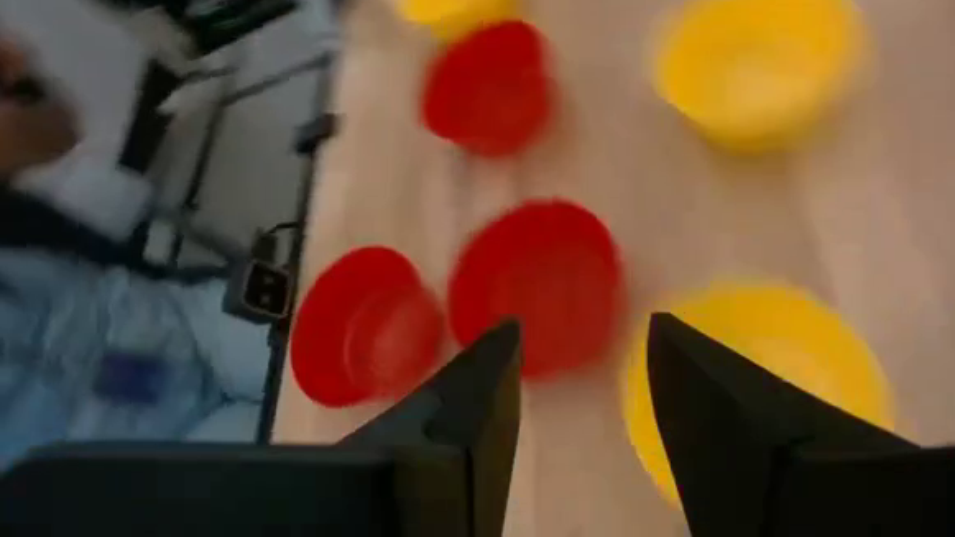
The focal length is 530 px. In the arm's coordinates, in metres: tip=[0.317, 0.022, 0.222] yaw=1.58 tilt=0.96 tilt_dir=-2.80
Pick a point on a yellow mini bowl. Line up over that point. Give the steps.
Yellow mini bowl: at (761, 46)
Going straight down, the gripper lands at: (725, 469)
Error right in the picture ~ 0.076 m
Error up in the picture ~ 0.267 m
Picture right, in the arm's axes = (cos(yaw), sin(yaw)) = (cos(1.58), sin(1.58)) = (-0.009, 1.000)
Picture up, in the arm's axes = (-sin(yaw), cos(yaw)) = (-1.000, -0.009)
Move = error right * picture right + error up * picture up = 0.076 * (-0.009, 1.000) + 0.267 * (-1.000, -0.009) = (-0.268, 0.074) m
Target = tip + move = (0.317, 0.022) + (-0.268, 0.074) = (0.049, 0.096) m
Distance to move = sqrt((-0.268)**2 + 0.074**2) = 0.278 m
Lined up to begin with (within 0.02 m)? 0.278 >= 0.02, so no
